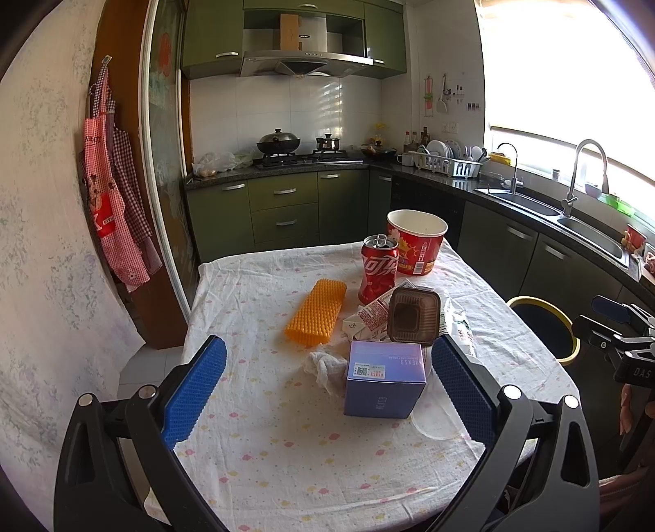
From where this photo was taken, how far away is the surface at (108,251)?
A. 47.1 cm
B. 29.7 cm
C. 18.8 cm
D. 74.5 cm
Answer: D
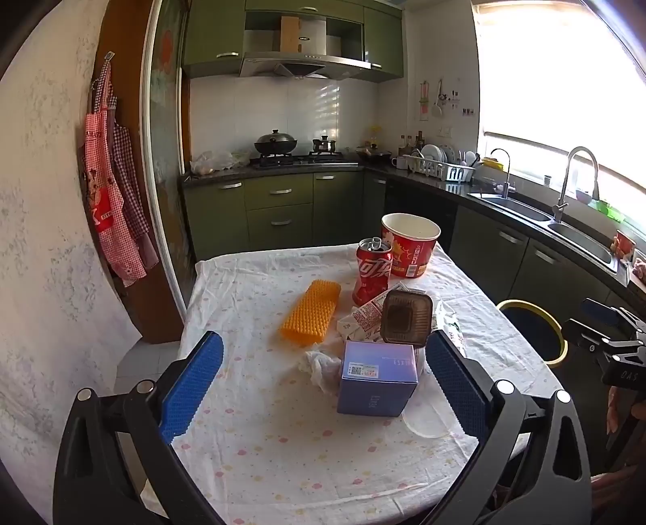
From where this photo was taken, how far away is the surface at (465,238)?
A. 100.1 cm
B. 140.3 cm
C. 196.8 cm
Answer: A
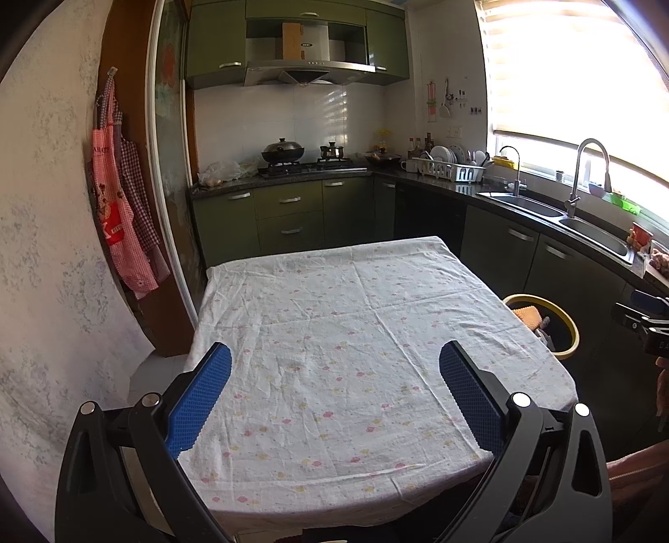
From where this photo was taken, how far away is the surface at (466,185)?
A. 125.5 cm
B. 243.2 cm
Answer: A
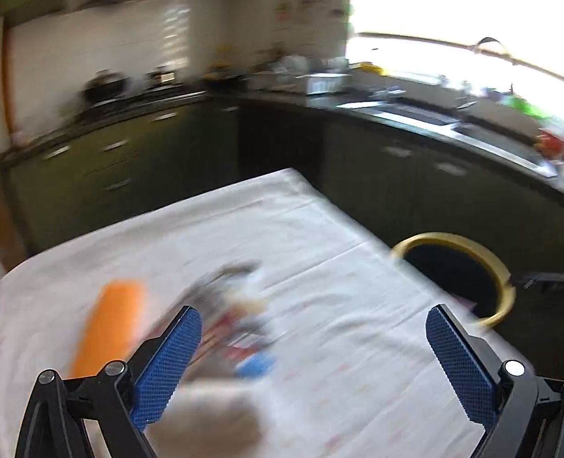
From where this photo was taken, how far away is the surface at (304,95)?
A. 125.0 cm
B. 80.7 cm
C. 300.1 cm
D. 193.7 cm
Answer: A
